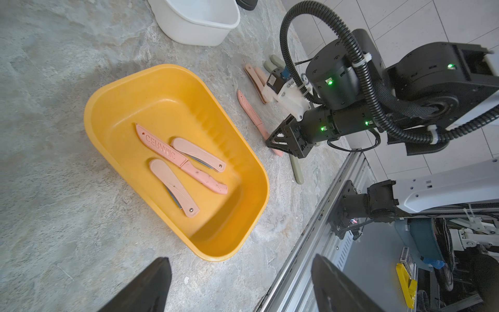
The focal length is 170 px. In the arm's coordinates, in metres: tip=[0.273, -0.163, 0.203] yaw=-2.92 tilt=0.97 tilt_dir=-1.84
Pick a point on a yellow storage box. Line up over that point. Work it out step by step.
Yellow storage box: at (89, 116)
Spot straight below the gripper: (165, 242)
Error right in the picture ≈ -0.102 m
Error up in the picture ≈ 0.116 m
Picture right, in the arm's axes = (cos(yaw), sin(yaw)) = (cos(-2.92), sin(-2.92)) = (-0.976, -0.220)
Picture up, in the arm's axes = (-sin(yaw), cos(yaw)) = (0.220, -0.976)
Move = error right * picture right + error up * picture up = -0.102 * (-0.976, -0.220) + 0.116 * (0.220, -0.976) = (0.125, -0.091) m
Target = tip + move = (0.273, -0.163) + (0.125, -0.091) = (0.398, -0.254) m
Length of the move = sqrt(0.125^2 + (-0.091)^2) = 0.155 m
Lined up to begin with (within 0.02 m)? 0.155 >= 0.02, so no
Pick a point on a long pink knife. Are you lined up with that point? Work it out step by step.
Long pink knife: at (250, 111)
Spot straight below the gripper: (165, 242)
Error right in the picture ≈ 0.141 m
Error up in the picture ≈ 0.248 m
Picture right, in the arm's axes = (cos(yaw), sin(yaw)) = (cos(-2.92), sin(-2.92)) = (-0.976, -0.220)
Picture up, in the arm's axes = (-sin(yaw), cos(yaw)) = (0.220, -0.976)
Move = error right * picture right + error up * picture up = 0.141 * (-0.976, -0.220) + 0.248 * (0.220, -0.976) = (-0.083, -0.273) m
Target = tip + move = (0.273, -0.163) + (-0.083, -0.273) = (0.190, -0.436) m
Length of the move = sqrt((-0.083)^2 + (-0.273)^2) = 0.285 m
Lined up (within 0.02 m)? 0.285 >= 0.02, so no
